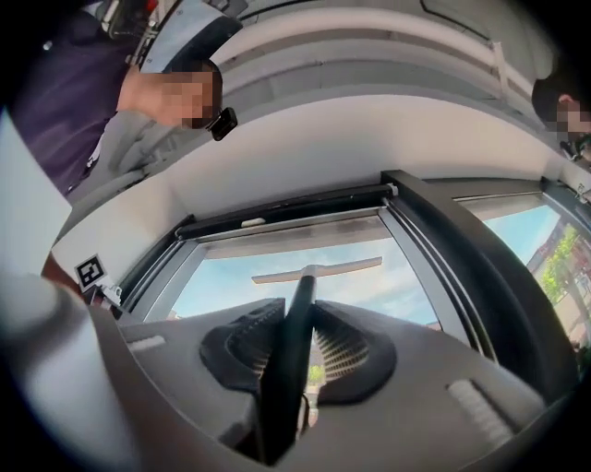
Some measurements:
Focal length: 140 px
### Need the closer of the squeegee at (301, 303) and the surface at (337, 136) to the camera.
squeegee at (301, 303)

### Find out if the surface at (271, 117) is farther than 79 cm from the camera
No

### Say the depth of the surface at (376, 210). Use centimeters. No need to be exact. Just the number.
38

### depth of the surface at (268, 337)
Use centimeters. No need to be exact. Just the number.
8

